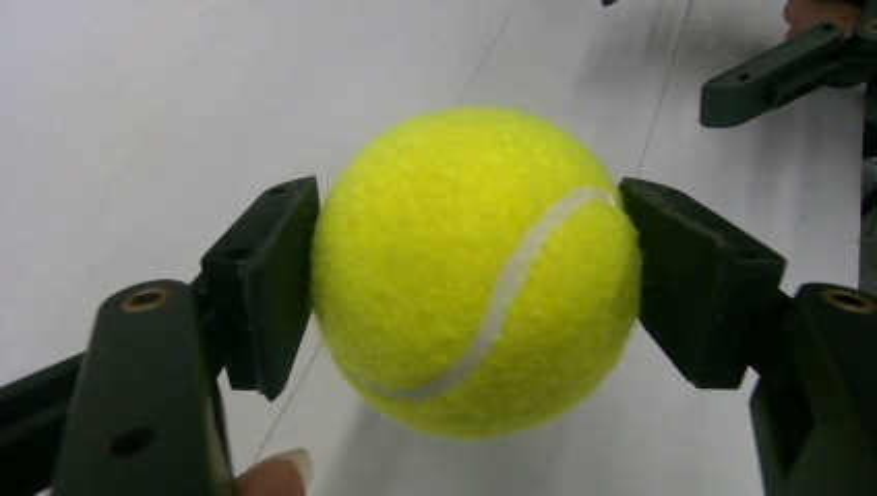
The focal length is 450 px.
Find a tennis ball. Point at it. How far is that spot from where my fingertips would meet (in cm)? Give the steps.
Where the fingertips would meet: pixel (458, 229), depth ≈ 10.8 cm
Tennis ball: pixel (476, 257), depth ≈ 7.4 cm
Ahead = object depth − fingertip depth = 7.4 − 10.8 = -3.4 cm
Right of the fingertips ≈ 0.2 cm
Down from the fingertips ≈ 0.6 cm
Total distance = √(ahead² + right² + down²) = √((-3.4)² + 0.2² + 0.6²) = 3.5 cm
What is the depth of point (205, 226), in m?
0.180
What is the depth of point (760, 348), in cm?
7.6
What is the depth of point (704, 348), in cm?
8.0
